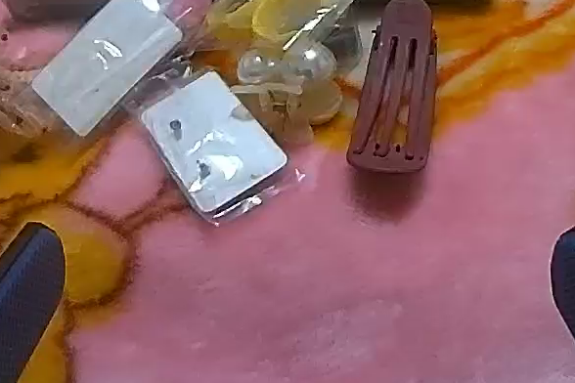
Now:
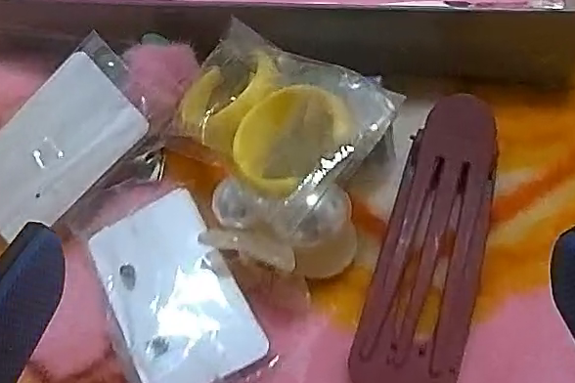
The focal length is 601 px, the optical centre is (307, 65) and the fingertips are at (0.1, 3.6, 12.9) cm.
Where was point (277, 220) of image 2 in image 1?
[285, 72]
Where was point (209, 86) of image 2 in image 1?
[224, 5]
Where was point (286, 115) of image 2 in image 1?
[285, 1]
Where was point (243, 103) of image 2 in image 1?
[254, 1]
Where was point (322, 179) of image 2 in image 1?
[316, 26]
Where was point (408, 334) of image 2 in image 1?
[386, 140]
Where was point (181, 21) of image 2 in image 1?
out of view
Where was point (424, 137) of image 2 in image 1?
[382, 28]
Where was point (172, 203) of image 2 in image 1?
[204, 81]
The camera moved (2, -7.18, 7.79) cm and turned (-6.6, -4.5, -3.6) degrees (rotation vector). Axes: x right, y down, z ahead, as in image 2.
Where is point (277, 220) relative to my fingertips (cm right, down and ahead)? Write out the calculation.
Match in image 1: (285, 72)
Lens distortion: small
Without the rotation = (285, 72) rotated by (6.6, 4.5, 3.6) degrees = (334, 3)
Shift in y = 3 - 220 = -217 px
Pixels from centre = 3 - 65 = -62 px
Depth = (focal length * move down - pixels from centre * move ahead) / shift = (601 * (-7.18) - (-62) * 7.79) / (-217) = (-4315.18 - (-482.98)) / (-217) = -3832.2 / (-217) = 17.7 cm
Right of the camera = (x - centre x) * depth / focal length = (277 - 307) * 17.7 / 601 = -0.9 cm
Down from the camera = (y - centre y) * depth / focal length = (220 - 65) * 17.7 / 601 = 4.6 cm
Offset = (right, down, depth) - fingertips = (-0.9, 4.6, 17.7) - (0.1, 3.6, 12.9) = (-1.0, 1.0, 4.8) cm
Is that point where the fingertips would close? no
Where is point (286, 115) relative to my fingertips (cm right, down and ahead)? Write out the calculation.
Match in image 1: (285, 1)
Lens distortion: small
Without the rotation = (285, 1) rotated by (6.6, 4.5, 3.6) degrees = (339, -70)
Shift in y = -70 - 115 = -185 px
Pixels from centre = -70 - 65 = -135 px
Depth = (focal length * move down - pixels from centre * move ahead) / shift = (601 * (-7.18) - (-135) * 7.79) / (-185) = (-4315.18 - (-1051.65)) / (-185) = -3263.53 / (-185) = 17.6 cm
Right of the camera = (x - centre x) * depth / focal length = (286 - 307) * 17.6 / 601 = -0.6 cm
Down from the camera = (y - centre y) * depth / focal length = (115 - 65) * 17.6 / 601 = 1.5 cm
Offset = (right, down, depth) - fingertips = (-0.6, 1.5, 17.6) - (0.1, 3.6, 12.9) = (-0.7, -2.1, 4.7) cm
Is that point where the fingertips would close? no
